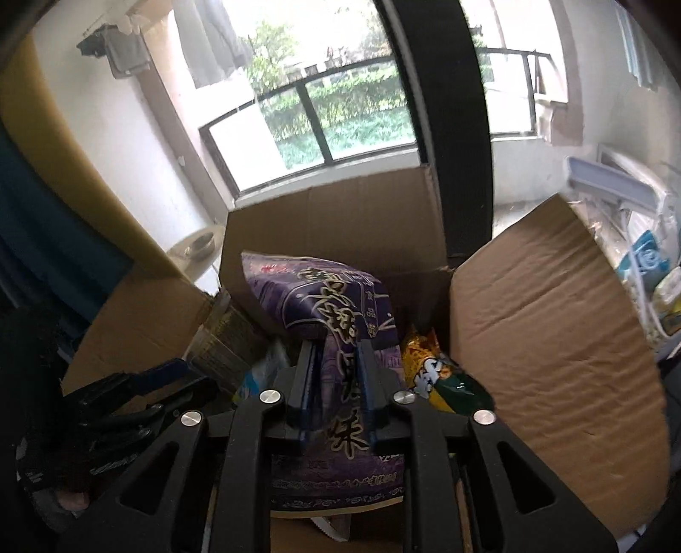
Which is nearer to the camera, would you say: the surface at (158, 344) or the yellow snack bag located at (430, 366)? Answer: the yellow snack bag located at (430, 366)
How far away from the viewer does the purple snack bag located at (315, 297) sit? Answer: The camera is 12.5 cm from the purple snack bag located at (315, 297).
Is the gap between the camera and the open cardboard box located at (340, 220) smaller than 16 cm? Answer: Nope
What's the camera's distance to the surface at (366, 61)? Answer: Maybe 112.6 cm.
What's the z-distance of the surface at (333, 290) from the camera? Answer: Maybe 13.5 cm.
